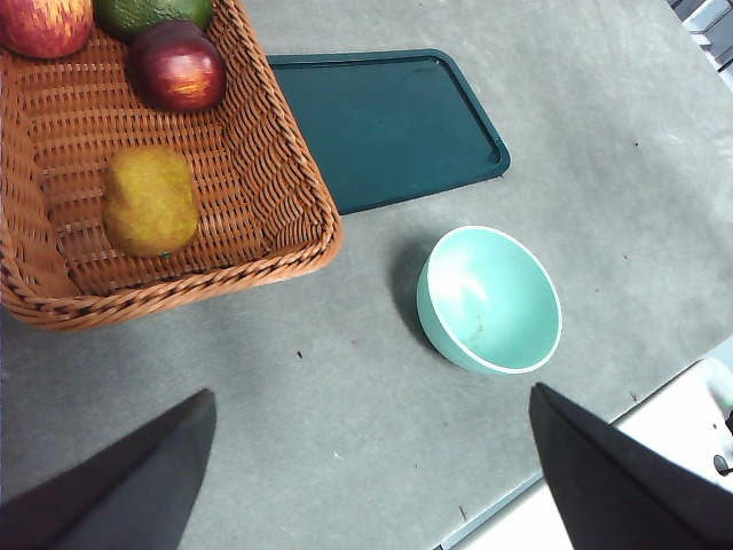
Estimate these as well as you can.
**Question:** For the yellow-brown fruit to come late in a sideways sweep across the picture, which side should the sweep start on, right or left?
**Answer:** right

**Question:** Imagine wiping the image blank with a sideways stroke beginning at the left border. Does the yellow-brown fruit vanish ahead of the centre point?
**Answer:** yes

